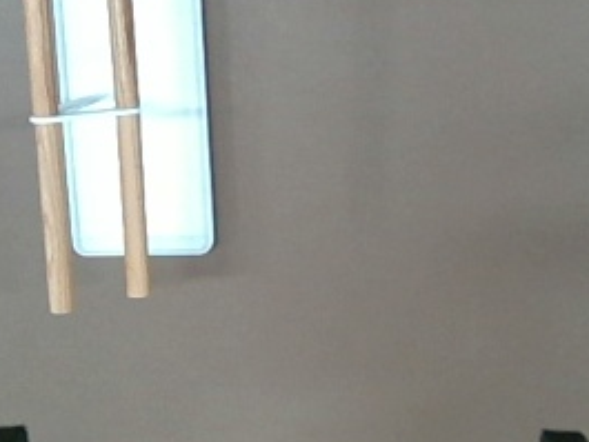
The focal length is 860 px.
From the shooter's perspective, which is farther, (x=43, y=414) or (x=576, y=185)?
(x=43, y=414)

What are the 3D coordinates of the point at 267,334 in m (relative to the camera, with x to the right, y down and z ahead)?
(-0.019, 0.084, 0.654)

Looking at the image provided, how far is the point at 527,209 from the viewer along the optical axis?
61.9cm

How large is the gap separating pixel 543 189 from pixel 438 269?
0.096m

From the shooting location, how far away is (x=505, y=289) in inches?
24.90

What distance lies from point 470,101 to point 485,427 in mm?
247

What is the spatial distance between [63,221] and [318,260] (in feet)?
0.608

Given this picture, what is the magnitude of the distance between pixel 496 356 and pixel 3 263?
1.231 ft

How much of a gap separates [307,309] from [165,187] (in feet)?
0.453

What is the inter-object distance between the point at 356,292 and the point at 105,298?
0.188m

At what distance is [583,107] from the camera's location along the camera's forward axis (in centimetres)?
60.1

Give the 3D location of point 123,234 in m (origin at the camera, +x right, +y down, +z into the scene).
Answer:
(-0.122, 0.009, 0.626)

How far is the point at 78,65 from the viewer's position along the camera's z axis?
0.615 m

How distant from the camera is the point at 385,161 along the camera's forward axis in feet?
2.036

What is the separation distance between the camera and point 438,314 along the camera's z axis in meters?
0.640

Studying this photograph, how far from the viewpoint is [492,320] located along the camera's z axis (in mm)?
638

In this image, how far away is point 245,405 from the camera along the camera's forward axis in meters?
0.667

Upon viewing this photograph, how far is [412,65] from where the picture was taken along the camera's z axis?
1.985 ft

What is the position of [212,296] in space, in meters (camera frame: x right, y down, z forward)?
(-0.060, 0.055, 0.652)
